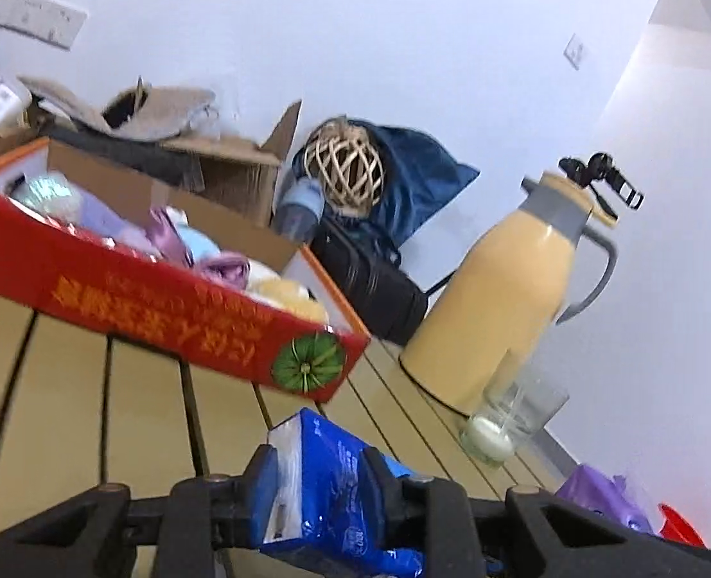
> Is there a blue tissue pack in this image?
yes
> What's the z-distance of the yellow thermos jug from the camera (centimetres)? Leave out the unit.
53.3
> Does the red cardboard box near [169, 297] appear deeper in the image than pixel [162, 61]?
no
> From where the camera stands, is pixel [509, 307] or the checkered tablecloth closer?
checkered tablecloth not found
